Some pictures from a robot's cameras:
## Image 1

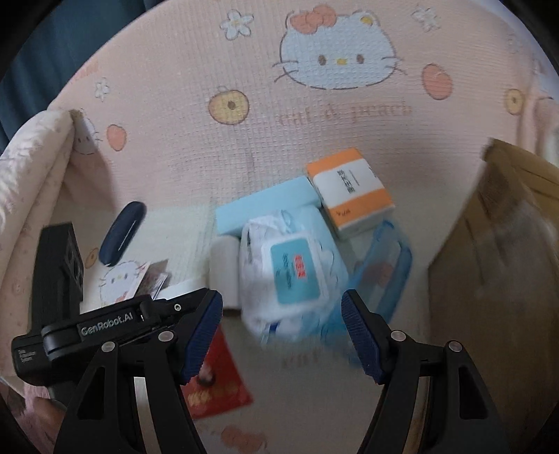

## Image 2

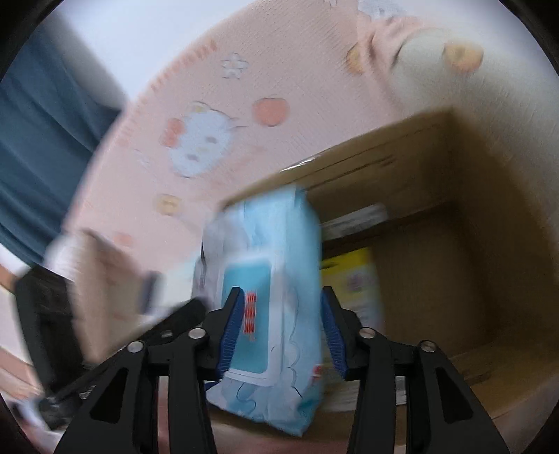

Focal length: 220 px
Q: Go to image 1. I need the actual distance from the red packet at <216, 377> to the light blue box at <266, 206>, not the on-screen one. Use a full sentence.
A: Between the red packet at <216, 377> and the light blue box at <266, 206>, the distance is 24.6cm.
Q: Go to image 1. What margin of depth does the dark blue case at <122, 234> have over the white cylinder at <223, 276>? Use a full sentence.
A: The front-to-back separation from the white cylinder at <223, 276> back to the dark blue case at <122, 234> is 9.8cm.
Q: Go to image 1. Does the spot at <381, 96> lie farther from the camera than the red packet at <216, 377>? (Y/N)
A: Y
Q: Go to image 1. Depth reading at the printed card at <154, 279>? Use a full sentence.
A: The printed card at <154, 279> has a depth from the camera of 29.9cm.
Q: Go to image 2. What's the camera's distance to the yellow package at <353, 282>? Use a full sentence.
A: The distance from the camera to the yellow package at <353, 282> is 29.5cm.
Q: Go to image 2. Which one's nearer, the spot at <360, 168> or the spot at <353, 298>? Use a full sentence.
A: Between the spot at <353, 298> and the spot at <360, 168>, the nearer to the camera turns out to be the spot at <360, 168>.
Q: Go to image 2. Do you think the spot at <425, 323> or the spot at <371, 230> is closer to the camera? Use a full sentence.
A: Between the spot at <425, 323> and the spot at <371, 230>, the one closer to the camera is the spot at <425, 323>.
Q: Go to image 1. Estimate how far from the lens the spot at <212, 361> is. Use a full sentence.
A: Relative to the camera, the spot at <212, 361> sits at a depth of 22.1cm.
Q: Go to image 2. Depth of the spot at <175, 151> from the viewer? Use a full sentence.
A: From where the picture was taken, the spot at <175, 151> is about 44.3cm away.
